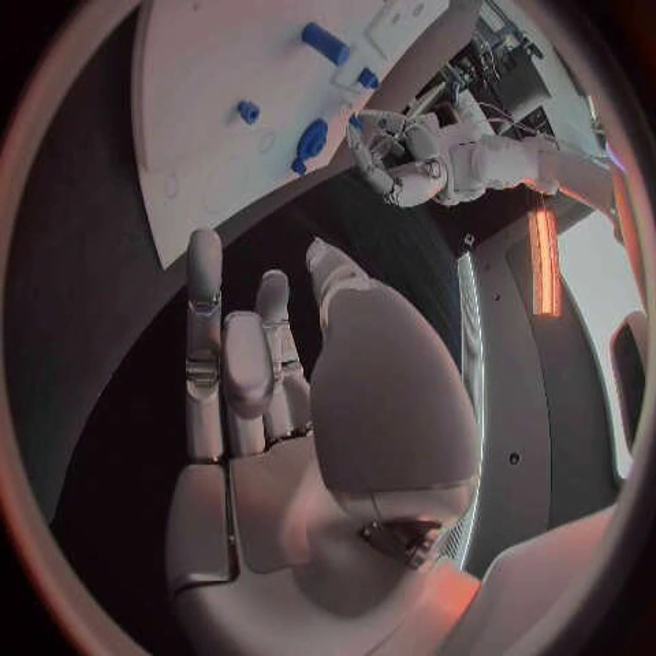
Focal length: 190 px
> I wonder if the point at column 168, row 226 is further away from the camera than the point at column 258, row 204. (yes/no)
no
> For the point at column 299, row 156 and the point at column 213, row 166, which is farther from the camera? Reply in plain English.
The point at column 299, row 156 is the farther one.
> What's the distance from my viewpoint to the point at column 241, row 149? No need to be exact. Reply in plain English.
That's 14cm.
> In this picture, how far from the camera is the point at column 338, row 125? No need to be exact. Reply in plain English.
The point at column 338, row 125 sits about 26cm away.
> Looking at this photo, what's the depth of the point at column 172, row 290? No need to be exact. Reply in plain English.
About 22cm.
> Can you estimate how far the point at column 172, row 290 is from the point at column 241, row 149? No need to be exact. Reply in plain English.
roughly 19cm
